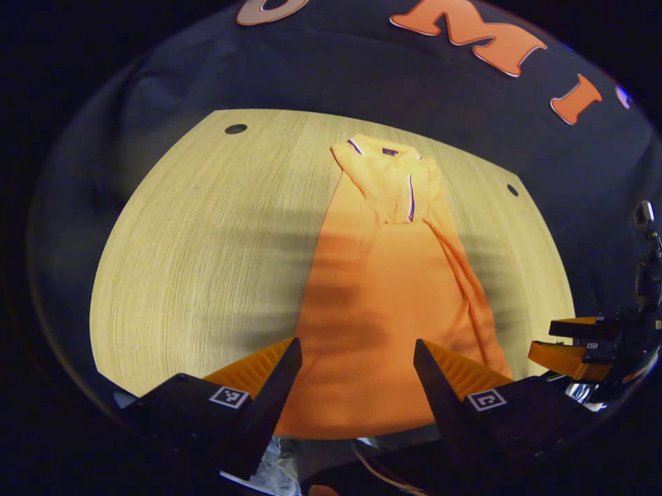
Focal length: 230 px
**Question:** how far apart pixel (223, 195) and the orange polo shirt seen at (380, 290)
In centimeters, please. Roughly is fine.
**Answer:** 32 cm

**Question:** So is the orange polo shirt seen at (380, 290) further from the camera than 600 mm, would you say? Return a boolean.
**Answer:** false

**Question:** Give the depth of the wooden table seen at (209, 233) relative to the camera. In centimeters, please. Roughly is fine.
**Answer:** 31 cm

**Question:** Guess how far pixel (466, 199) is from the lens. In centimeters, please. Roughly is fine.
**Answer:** 44 cm

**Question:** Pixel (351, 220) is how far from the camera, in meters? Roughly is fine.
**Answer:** 0.35 m

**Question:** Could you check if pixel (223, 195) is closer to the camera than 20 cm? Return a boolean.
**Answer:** false

